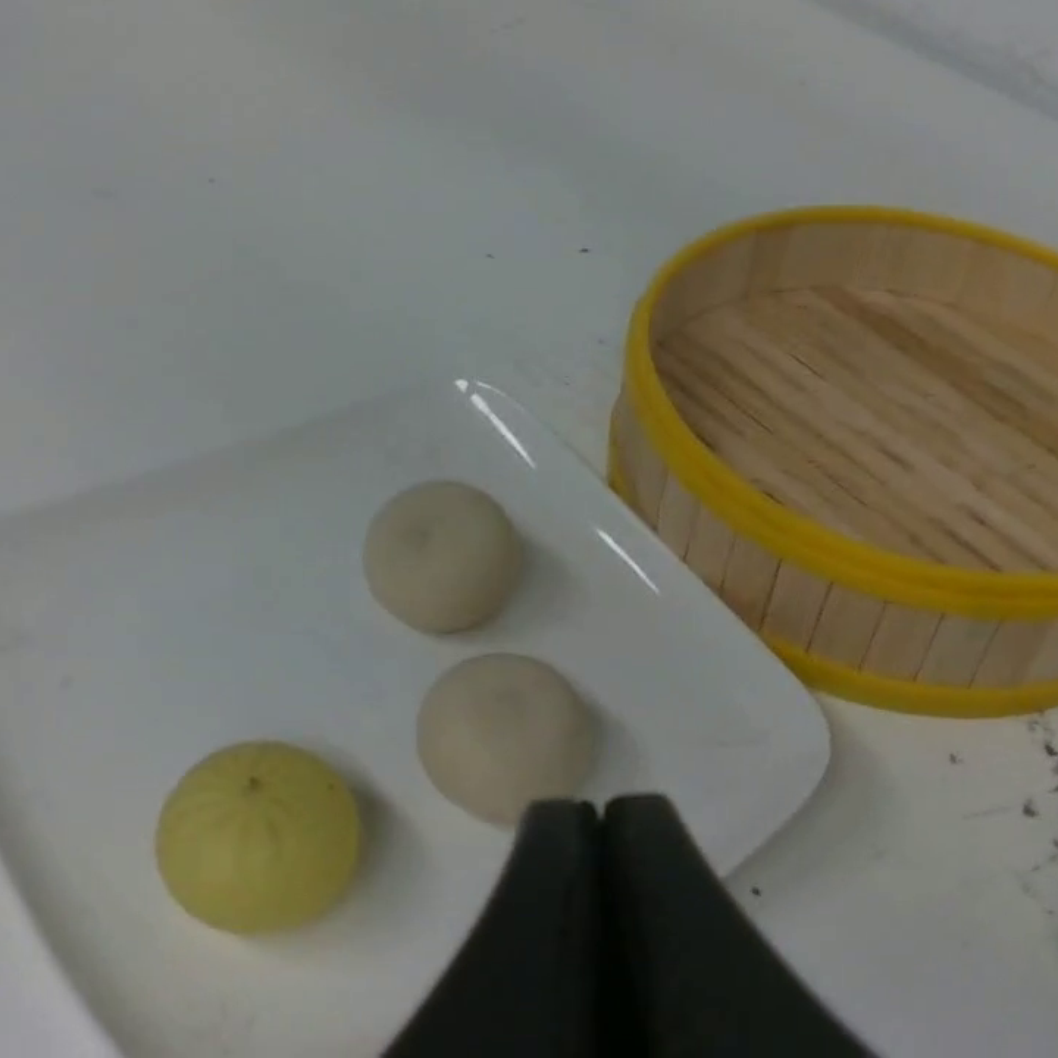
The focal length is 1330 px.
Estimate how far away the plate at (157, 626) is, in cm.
44.0
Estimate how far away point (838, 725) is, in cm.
46.3
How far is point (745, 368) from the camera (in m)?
0.561
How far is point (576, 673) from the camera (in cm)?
46.0
